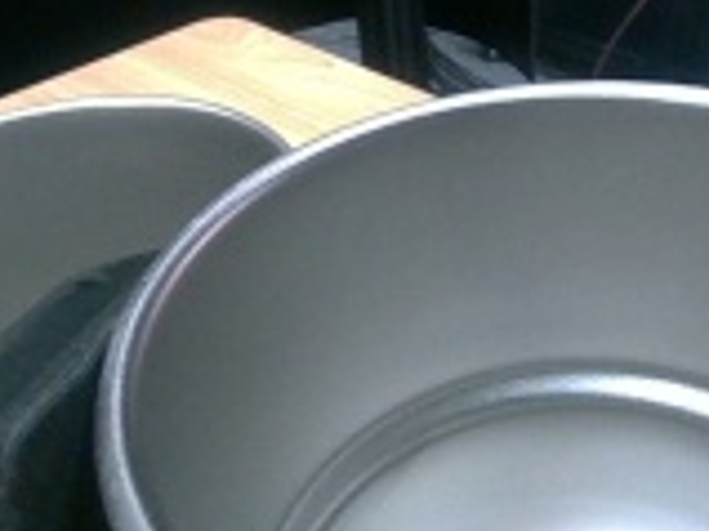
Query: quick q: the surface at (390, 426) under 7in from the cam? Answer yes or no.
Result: Yes
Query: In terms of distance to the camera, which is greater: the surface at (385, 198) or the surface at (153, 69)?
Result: The surface at (153, 69)
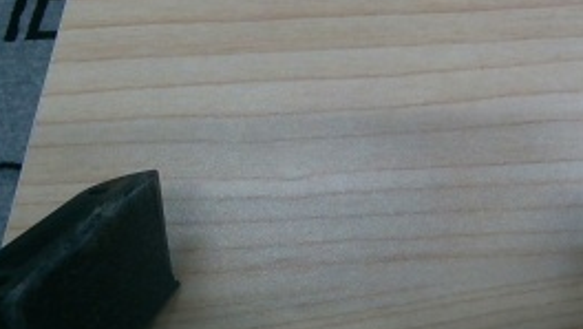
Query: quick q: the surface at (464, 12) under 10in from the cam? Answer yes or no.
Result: Yes
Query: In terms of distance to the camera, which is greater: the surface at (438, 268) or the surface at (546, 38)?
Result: The surface at (546, 38)
